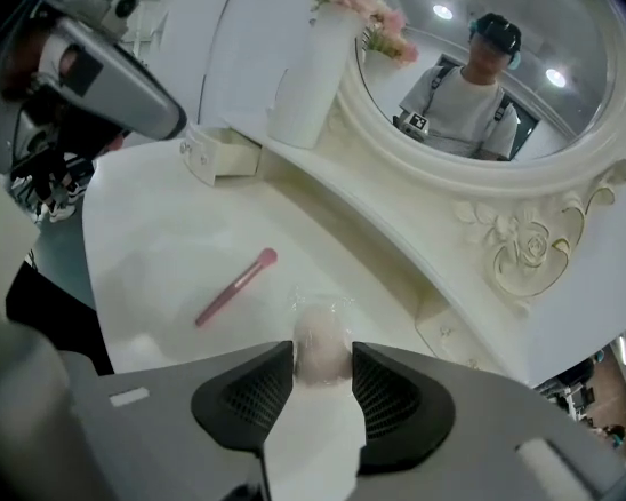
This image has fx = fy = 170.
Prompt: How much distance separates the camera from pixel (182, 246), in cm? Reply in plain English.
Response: 18.0 centimeters.

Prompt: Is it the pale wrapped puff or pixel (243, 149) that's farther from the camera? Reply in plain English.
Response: Pixel (243, 149) is the farther one.

